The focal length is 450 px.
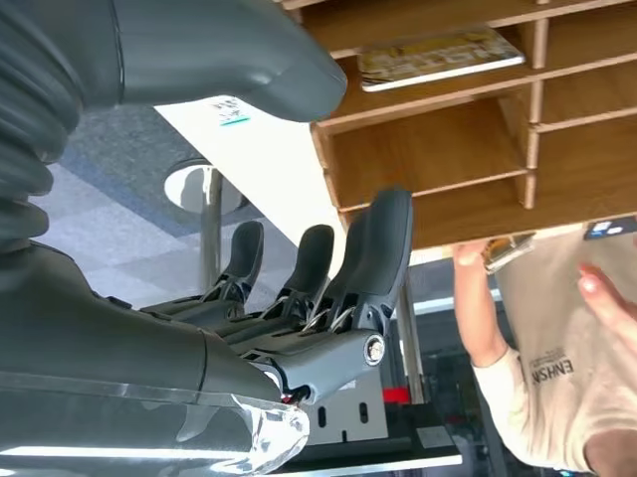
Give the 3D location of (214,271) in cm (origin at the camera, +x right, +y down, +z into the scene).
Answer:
(-34.0, 11.0, 148.2)

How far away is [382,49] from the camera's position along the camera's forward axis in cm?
16.6

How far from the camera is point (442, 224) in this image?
242 mm

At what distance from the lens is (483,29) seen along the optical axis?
15.9 centimetres

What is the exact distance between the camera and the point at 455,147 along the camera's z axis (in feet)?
0.73

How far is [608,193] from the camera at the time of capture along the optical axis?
22.3 cm

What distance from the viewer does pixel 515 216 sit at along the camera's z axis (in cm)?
23.2

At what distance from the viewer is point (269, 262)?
217.8 cm

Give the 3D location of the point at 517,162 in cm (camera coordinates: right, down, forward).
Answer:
(9.7, -3.7, 21.2)

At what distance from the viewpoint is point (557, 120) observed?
0.19 meters

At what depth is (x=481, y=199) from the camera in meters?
0.24

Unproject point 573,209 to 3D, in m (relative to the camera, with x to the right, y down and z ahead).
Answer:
(0.133, -0.015, 0.225)
